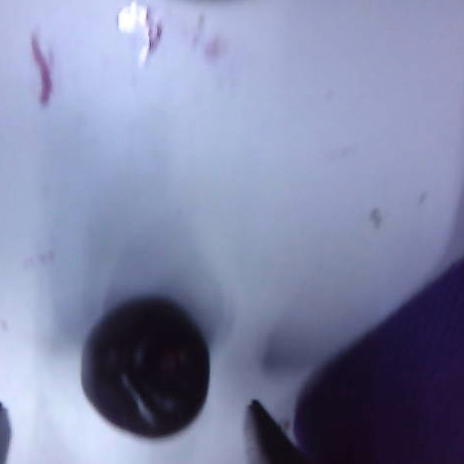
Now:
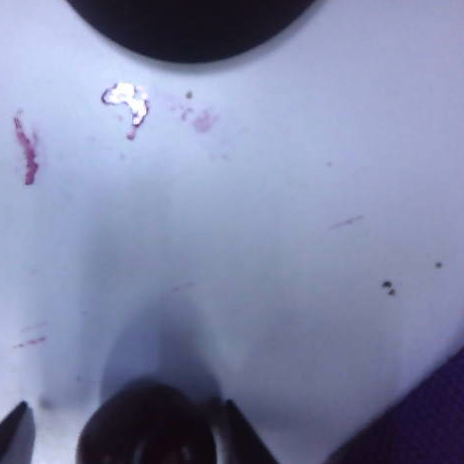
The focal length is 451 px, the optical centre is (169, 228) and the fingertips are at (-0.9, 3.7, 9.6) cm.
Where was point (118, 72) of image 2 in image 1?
out of view
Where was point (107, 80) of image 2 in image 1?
[122, 2]
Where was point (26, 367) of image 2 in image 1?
[35, 285]
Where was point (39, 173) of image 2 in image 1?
[53, 93]
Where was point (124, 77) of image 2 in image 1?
out of view
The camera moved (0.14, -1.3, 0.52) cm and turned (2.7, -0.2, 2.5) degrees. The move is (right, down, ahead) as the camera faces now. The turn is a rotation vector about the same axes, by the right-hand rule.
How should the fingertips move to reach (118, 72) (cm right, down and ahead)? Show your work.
Match in image 1: out of view, so can't triangulate
Depth by eye ≈ 10.0 cm
Right of the camera = (x - centre x) * depth / focal length = (118 - 169) * 10.0 / 451 = -1.1 cm
Down from the camera = (y - centre y) * depth / focal length = (72 - 228) * 10.0 / 451 = -3.5 cm
Offset = (right, down, depth) - fingertips = (-1.1, -3.5, 10.0) - (-0.9, 3.7, 9.6) = (-0.2, -7.2, 0.4) cm
If I closed now, would that point be between the fingertips? no
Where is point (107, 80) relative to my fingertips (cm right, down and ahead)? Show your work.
Match in image 1: (122, 2)
Lens distortion: small
Corrected for the turn = (122, 2) rotated by (-2.7, 0.2, -2.5) degrees = (115, 30)
Shift in y = 30 - 80 = -50 px
Pixels from centre = 30 - 228 = -198 px
Depth = (focal length * move down - pixels from centre * move ahead) / shift = (451 * (-1.3) - (-198) * 0.52) / (-50) = (-586.3 - (-102.96)) / (-50) = -483.34 / (-50) = 9.7 cm
Right of the camera = (x - centre x) * depth / focal length = (107 - 169) * 9.7 / 451 = -1.3 cm
Down from the camera = (y - centre y) * depth / focal length = (80 - 228) * 9.7 / 451 = -3.2 cm
Offset = (right, down, depth) - fingertips = (-1.3, -3.2, 9.7) - (-0.9, 3.7, 9.6) = (-0.4, -6.9, 0.1) cm
If I closed now, would that point be between the fingertips? no
